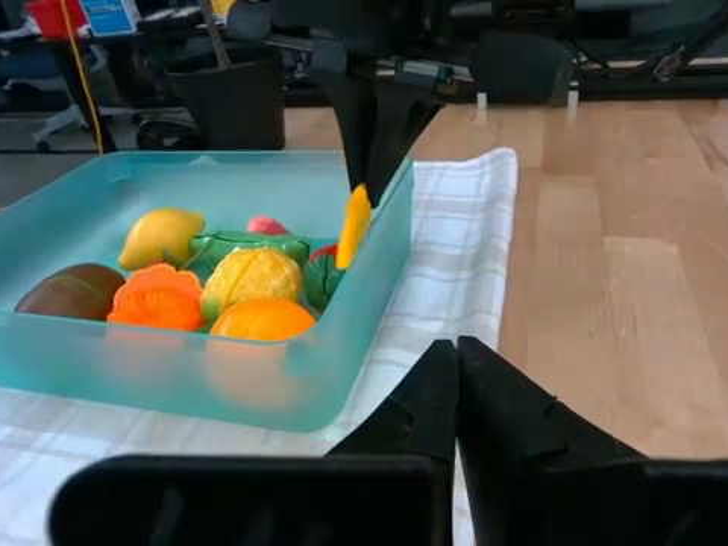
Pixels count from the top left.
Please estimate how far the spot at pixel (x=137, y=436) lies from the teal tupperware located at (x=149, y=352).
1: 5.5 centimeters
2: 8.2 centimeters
1
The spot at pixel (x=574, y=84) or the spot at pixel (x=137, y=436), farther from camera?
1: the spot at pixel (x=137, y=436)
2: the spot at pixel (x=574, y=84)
2
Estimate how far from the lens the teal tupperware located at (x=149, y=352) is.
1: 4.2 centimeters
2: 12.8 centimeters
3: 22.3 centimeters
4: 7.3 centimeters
3
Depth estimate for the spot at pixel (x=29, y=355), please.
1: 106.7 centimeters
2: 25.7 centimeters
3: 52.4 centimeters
2
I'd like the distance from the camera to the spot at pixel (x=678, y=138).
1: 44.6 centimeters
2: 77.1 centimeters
1
